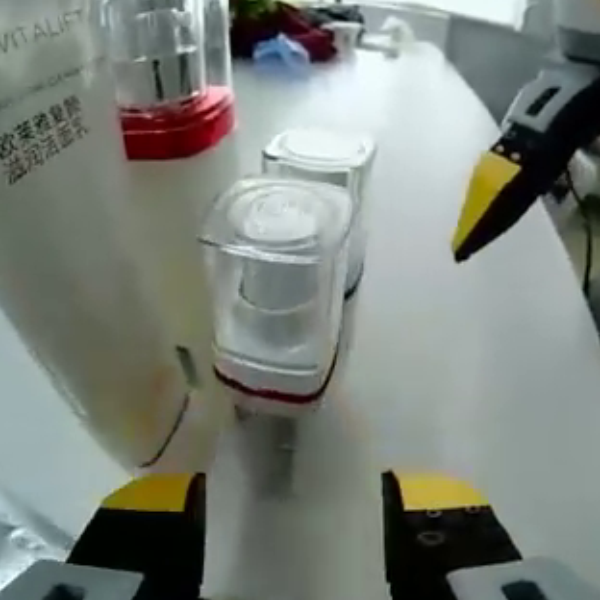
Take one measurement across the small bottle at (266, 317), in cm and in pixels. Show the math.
Real size ≈ 5.3 cm
Opposite edges: (257, 410), (282, 179)
Size in the image = sqrt((282 - 257)^2 + (410 - 179)^2) = 232 px
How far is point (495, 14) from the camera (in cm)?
149.2
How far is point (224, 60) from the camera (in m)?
0.106
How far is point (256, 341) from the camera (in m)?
0.085
